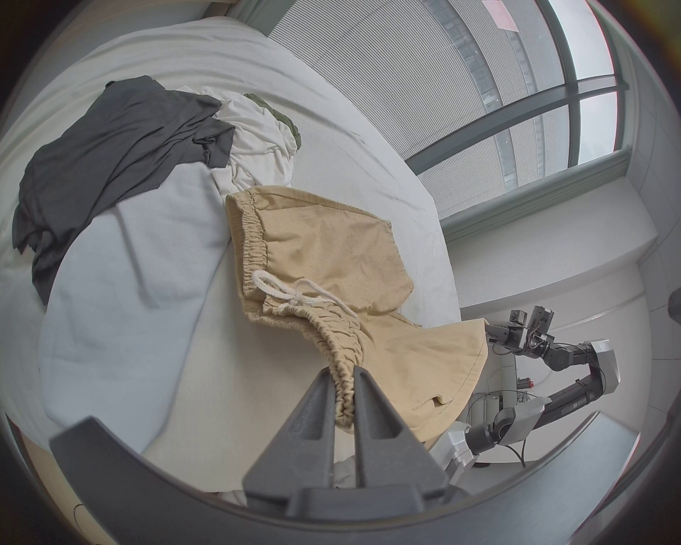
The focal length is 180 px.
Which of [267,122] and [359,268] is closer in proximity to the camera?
[267,122]

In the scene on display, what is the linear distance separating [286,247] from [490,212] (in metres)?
1.975

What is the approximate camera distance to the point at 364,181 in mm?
544

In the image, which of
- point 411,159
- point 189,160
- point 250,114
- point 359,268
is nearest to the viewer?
point 189,160

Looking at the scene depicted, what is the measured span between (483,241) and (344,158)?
1901 millimetres

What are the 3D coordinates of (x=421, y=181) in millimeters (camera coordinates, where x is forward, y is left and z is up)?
(1343, -671, 753)

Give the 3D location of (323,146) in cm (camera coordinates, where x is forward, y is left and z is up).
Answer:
(43.9, 4.5, 34.2)

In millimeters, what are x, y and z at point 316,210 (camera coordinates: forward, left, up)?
(335, 44, 116)

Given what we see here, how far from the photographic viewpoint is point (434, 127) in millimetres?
1015

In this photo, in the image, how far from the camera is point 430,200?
133.8 cm

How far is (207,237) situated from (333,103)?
777 mm

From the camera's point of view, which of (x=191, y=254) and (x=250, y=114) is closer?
(x=191, y=254)

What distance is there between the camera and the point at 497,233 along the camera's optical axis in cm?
153.9

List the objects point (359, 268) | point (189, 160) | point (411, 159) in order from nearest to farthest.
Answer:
point (189, 160)
point (359, 268)
point (411, 159)

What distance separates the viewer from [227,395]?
0.539 feet

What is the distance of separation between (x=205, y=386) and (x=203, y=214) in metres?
0.199

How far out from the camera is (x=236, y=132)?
20.6 cm

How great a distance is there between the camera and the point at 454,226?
1625 mm

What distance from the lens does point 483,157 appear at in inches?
41.22

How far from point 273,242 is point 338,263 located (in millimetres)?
144

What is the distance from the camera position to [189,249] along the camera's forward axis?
0.563ft

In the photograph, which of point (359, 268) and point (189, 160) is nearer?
point (189, 160)

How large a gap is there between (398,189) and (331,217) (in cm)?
56.5
